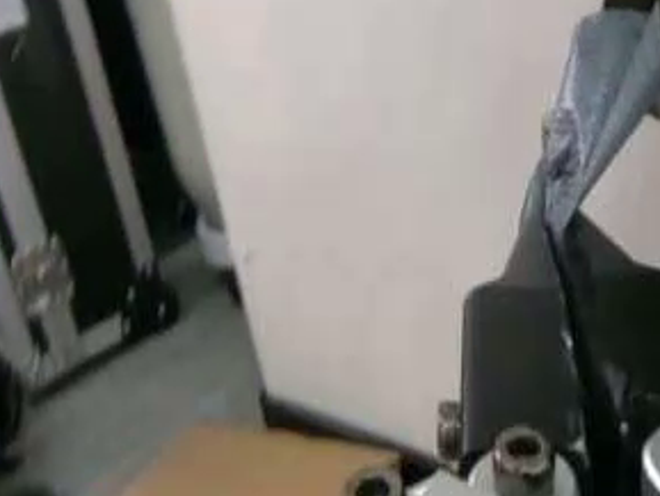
**Distance of pixel column 78, row 190 from the lens? A rough figure will do.**
Approx. 4 ft

**What is the distance between the camera and pixel column 224, row 344? A rough figure will do.**
Approx. 4 ft

**How far is pixel column 23, row 69 from me, looking through this camera? A rough figure will do.**
Approx. 4 ft

**How much distance separates the camera from pixel column 23, row 56? A rough figure will do.**
Approx. 4 ft

